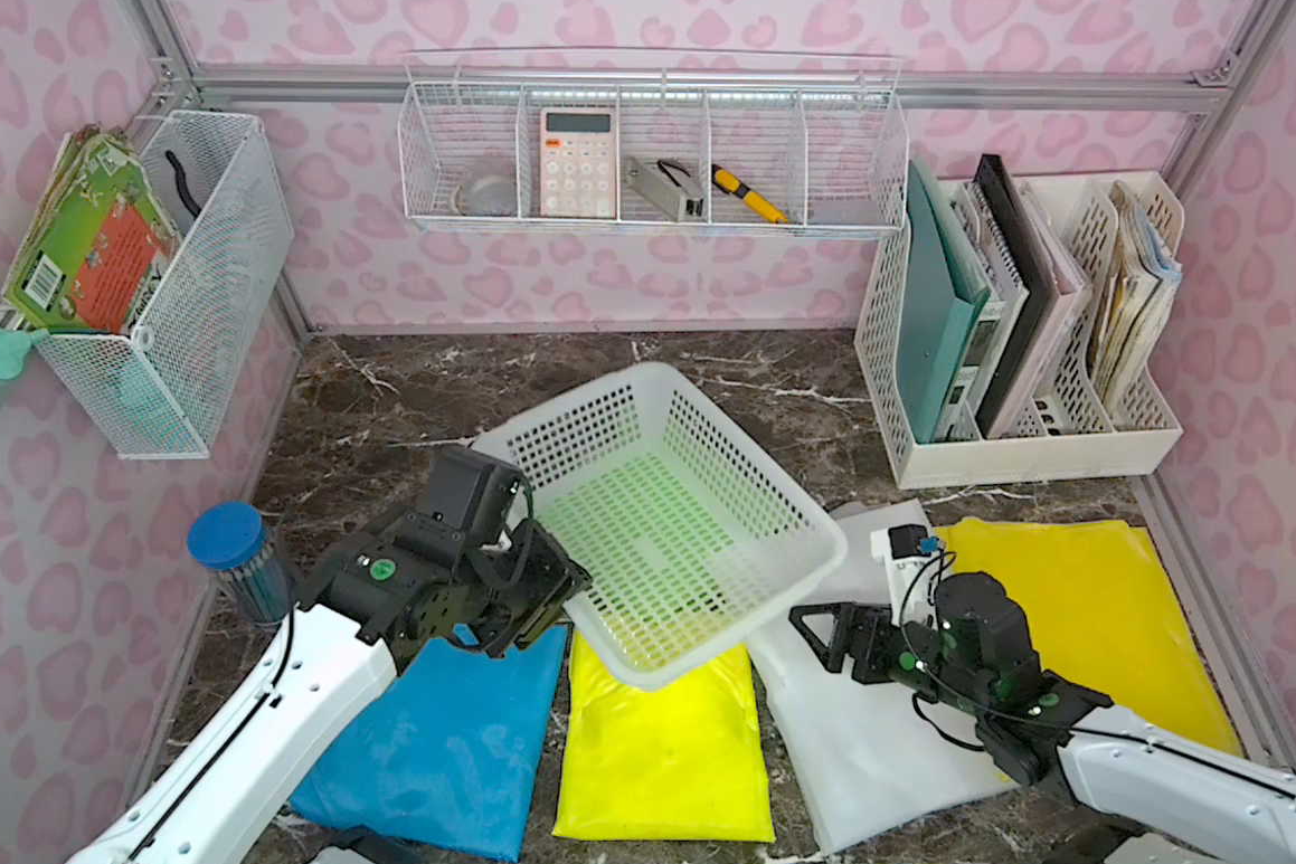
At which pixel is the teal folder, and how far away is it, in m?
(943, 302), 0.834 m
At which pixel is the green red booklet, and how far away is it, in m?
(102, 231), 0.745 m
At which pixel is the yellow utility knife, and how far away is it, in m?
(721, 178), 1.011 m
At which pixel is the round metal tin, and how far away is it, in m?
(490, 192), 0.949 m
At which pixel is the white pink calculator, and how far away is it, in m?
(578, 154), 0.967 m
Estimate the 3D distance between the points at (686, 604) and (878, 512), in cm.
27.9
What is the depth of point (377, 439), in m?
1.114
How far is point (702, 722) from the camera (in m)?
0.857
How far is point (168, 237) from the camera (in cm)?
84.5
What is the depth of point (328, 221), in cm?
113.0
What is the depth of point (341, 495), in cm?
106.1
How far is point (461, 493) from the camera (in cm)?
57.8
